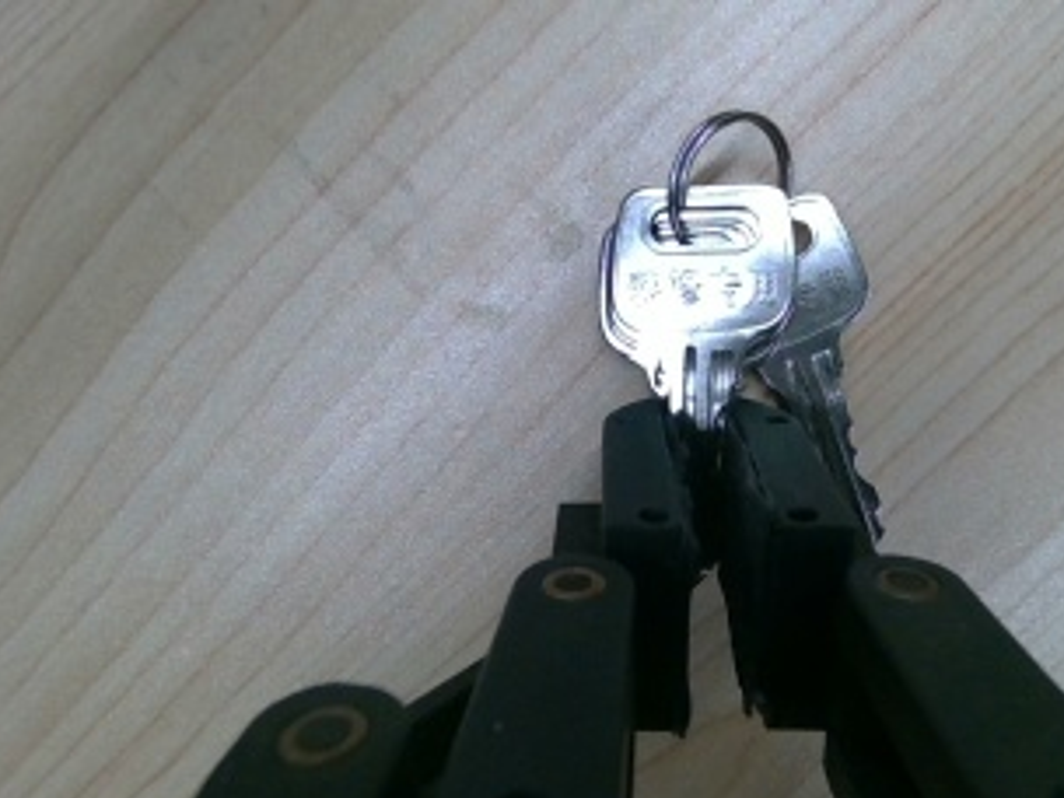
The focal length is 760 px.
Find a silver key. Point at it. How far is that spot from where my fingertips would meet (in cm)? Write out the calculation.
Where the fingertips would meet: pixel (681, 470), depth ≈ 11.4 cm
Silver key: pixel (694, 295), depth ≈ 8.8 cm
Forward = object depth - fingertip depth = 8.8 - 11.4 = -2.6 cm
Right of the fingertips ≈ -0.1 cm
Down from the fingertips ≈ -2.2 cm
Straight-line distance = √(forward² + right² + down²) = √((-2.6)² + (-0.1)² + (-2.2)²) = 3.4 cm
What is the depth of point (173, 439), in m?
0.112
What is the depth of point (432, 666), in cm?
11.4
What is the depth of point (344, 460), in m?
0.112
